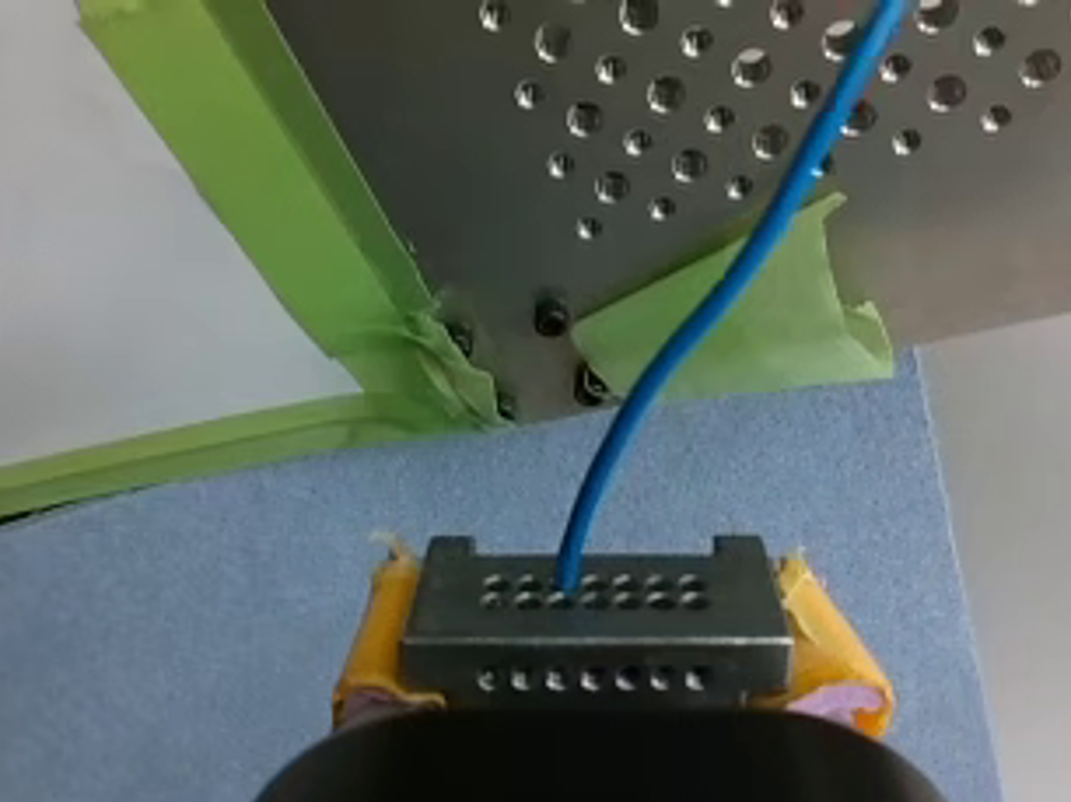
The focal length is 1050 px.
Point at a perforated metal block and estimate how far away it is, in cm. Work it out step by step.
Position in the image: (670, 639)
Opposite edges: (411, 621), (785, 621)
Apparent size = 785 - 411 = 374 px
True size ≈ 3.9 cm
Distance = focal length × true size / apparent size = 1050 × 3.9 / 374 = 10.9 cm
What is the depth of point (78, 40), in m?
0.25
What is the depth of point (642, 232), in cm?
27.9
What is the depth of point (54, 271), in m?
0.31
